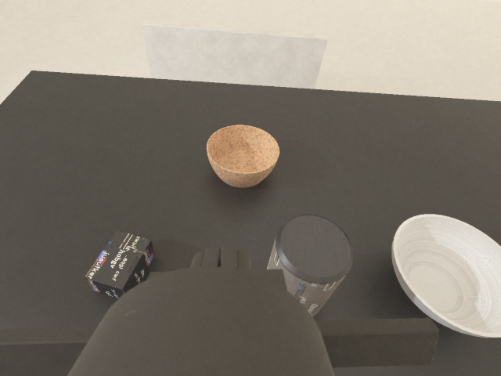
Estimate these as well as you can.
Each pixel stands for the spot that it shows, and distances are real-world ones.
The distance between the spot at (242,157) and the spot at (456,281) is 346 mm.
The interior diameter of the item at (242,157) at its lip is 108 mm.
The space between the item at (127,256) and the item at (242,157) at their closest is 137 mm.
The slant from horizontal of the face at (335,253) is 0°.
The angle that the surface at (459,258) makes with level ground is 47°.
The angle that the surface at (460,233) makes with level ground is 65°.
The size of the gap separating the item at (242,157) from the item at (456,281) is 183 mm.
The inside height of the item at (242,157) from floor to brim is 41 mm.
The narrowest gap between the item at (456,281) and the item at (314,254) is 70 mm.
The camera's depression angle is 48°.
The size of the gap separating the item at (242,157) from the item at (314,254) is 120 mm.
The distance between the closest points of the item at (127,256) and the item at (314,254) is 140 mm.
